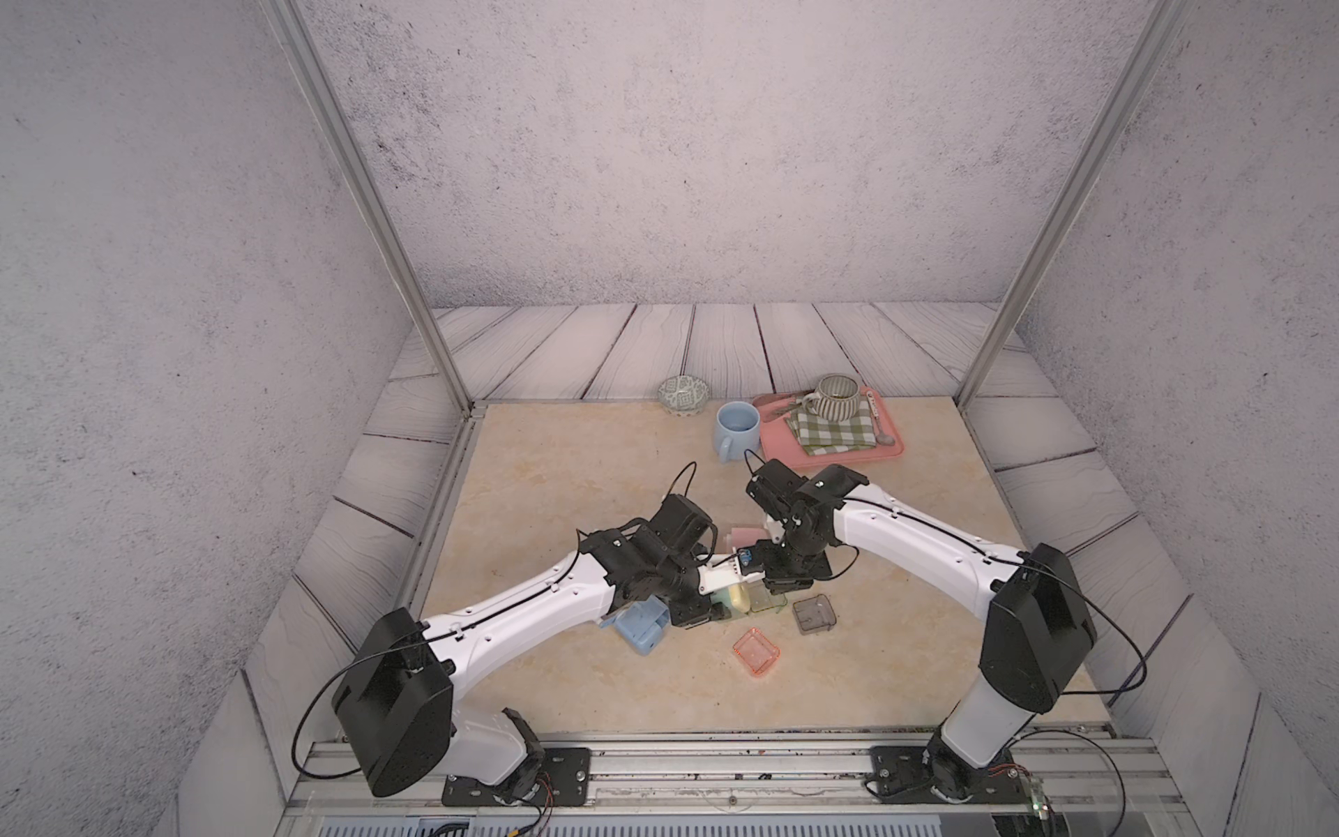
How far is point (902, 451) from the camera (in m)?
1.130
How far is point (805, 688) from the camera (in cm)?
83.0
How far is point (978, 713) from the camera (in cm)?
57.4
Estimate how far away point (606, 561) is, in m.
0.574
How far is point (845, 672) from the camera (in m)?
0.845
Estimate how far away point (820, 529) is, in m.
0.624
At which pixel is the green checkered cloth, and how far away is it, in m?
(816, 436), 1.147 m
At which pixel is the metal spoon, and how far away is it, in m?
(884, 441), 1.144 m
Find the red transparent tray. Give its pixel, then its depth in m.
(752, 647), 0.870 m
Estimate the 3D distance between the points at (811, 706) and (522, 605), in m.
0.533
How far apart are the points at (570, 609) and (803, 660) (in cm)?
49.5
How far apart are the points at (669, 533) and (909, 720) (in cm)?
51.2
